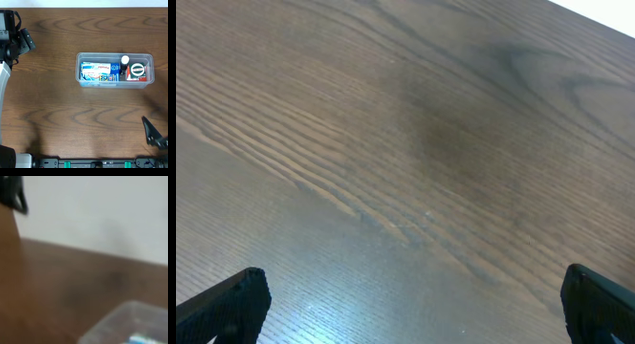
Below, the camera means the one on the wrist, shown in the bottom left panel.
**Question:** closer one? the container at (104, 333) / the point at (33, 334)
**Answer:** Closer: the container at (104, 333)

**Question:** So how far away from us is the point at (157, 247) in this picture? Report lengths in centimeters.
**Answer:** Roughly 81.1 cm.

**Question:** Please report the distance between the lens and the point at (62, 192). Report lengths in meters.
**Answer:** Looks like 0.971 m.

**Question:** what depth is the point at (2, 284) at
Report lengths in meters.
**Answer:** I'd estimate 0.885 m.

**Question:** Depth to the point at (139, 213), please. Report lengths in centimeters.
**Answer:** 80.4 cm from the camera.

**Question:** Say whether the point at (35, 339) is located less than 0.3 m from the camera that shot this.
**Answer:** Nope

